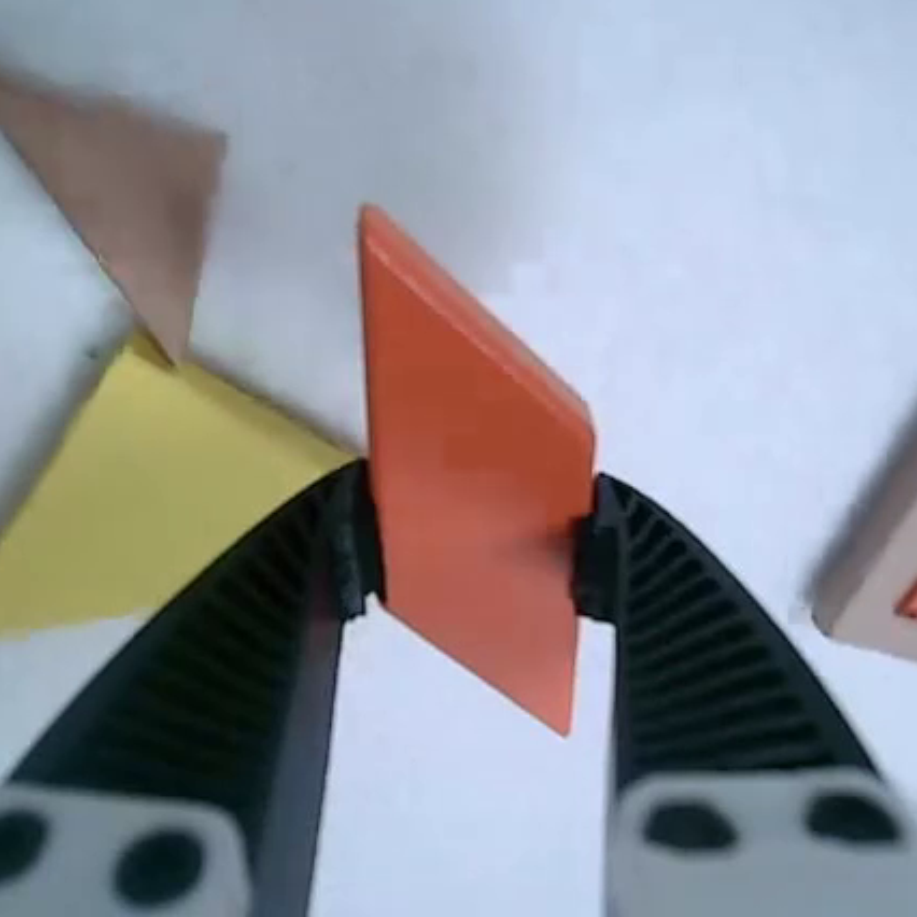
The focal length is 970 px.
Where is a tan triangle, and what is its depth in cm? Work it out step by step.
Pixel: (115, 186)
Opposite edges: (66, 216), (191, 125)
Span in the image = sqrt((191 - 66)**2 + (216 - 125)**2) = 155 px
Real span ~ 2.1 cm
Depth = focal length * real span / span in the image = 970 * 2.1 / 155 = 13.1 cm
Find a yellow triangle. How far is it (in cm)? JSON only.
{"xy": [136, 498], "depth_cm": 15.2}
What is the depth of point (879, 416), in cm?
16.8
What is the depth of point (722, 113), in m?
0.143
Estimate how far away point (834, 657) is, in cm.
19.5
